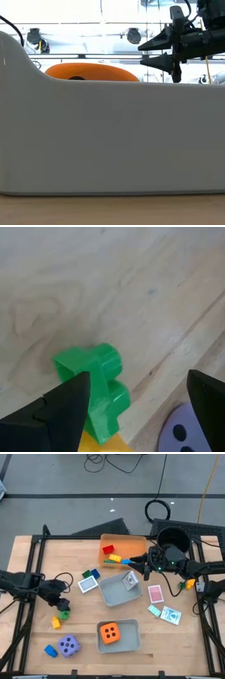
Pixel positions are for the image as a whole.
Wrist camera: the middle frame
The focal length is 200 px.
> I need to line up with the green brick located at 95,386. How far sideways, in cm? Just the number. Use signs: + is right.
-2.4
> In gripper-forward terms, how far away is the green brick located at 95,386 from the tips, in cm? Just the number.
0.9
